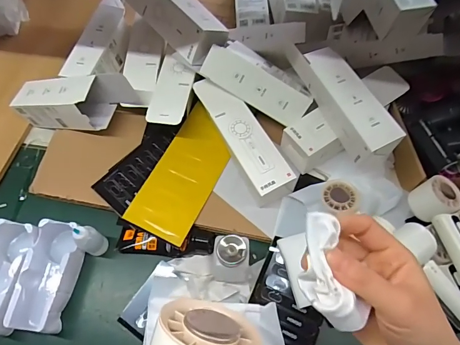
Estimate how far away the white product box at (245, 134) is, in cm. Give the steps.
Endpoints: (204, 79), (276, 200)
Real size: about 23.9 cm
Size in the image = sqrt((276 - 204)^2 + (200 - 79)^2) = 141 px
Focal length: about 360 px
Distance from the camera = focal length * real size / size in the image = 360 * 23.9 / 141 = 61.0 cm
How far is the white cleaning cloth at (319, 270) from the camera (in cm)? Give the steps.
Endpoints: (308, 212), (352, 331)
Real size: about 8.6 cm
Size in the image = sqrt((352 - 308)^2 + (331 - 212)^2) = 127 px
Distance from the camera = focal length * real size / size in the image = 360 * 8.6 / 127 = 24.4 cm
